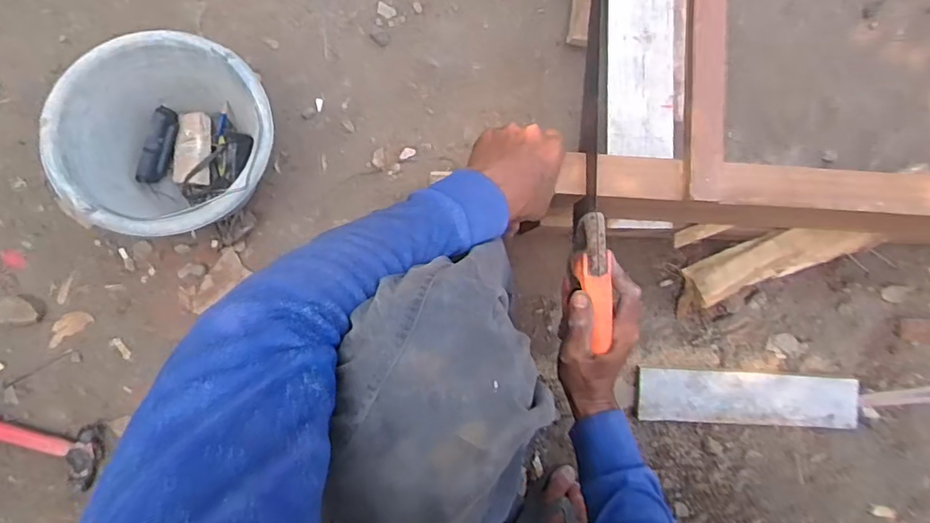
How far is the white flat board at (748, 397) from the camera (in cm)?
84.5
